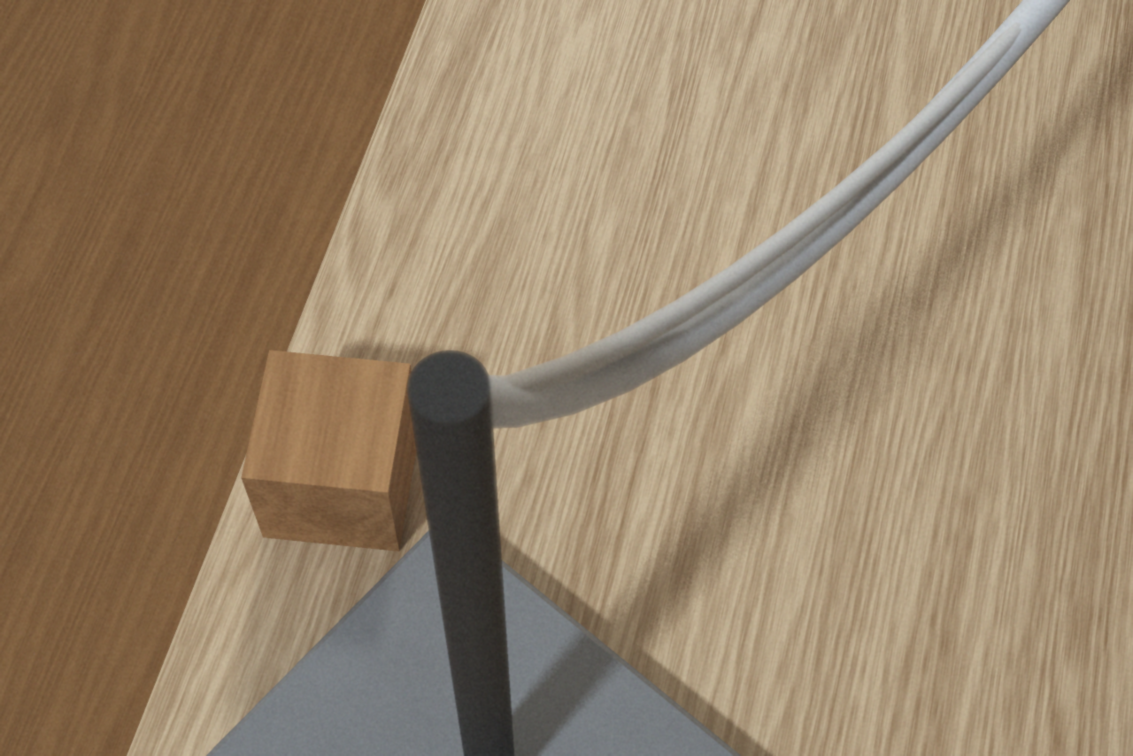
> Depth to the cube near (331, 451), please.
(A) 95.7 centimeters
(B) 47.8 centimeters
B
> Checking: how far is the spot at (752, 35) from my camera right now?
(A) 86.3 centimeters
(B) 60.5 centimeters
B
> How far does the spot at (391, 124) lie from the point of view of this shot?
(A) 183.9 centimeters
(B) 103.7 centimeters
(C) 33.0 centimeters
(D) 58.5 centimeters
D
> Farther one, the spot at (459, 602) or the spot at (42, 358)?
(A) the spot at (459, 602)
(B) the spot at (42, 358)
B
